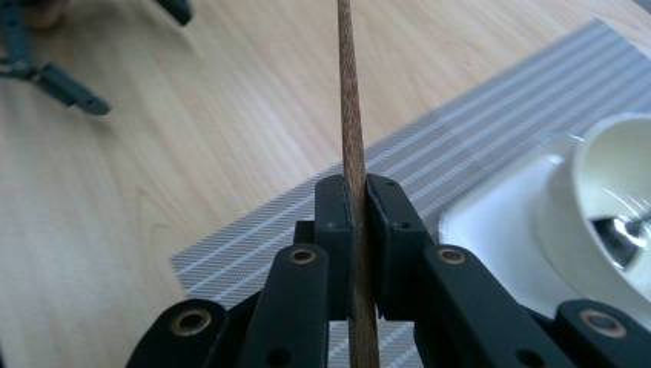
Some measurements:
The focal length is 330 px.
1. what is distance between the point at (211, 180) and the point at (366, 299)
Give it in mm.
around 178 mm
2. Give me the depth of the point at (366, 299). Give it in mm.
around 83 mm
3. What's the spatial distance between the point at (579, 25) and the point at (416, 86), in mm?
around 193 mm
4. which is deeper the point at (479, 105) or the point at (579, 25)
the point at (579, 25)
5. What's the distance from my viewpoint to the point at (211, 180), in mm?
around 233 mm
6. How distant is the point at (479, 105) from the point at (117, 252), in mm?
around 289 mm
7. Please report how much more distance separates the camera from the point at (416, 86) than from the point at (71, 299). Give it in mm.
around 82 mm
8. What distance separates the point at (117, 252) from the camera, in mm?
around 209 mm
